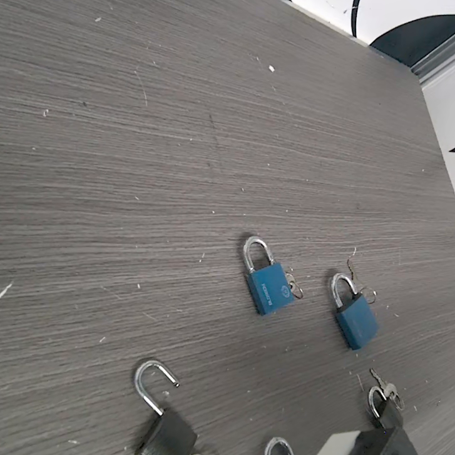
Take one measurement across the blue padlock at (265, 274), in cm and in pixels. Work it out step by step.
Physical size ≈ 6.4 cm
Endpoints: (246, 239), (282, 306)
Size in the image = √((282 - 246)² + (306 - 239)²) = 76 px
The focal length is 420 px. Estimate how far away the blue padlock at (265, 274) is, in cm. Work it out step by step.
Depth = focal length · physical size / size in the image = 420 · 6.4 / 76 = 35.4 cm
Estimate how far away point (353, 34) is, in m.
0.678
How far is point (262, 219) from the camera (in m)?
0.393
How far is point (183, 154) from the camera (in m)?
0.353
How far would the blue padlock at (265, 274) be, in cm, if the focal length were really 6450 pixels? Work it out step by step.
Depth = focal length · physical size / size in the image = 6450 · 6.4 / 76 = 543.2 cm
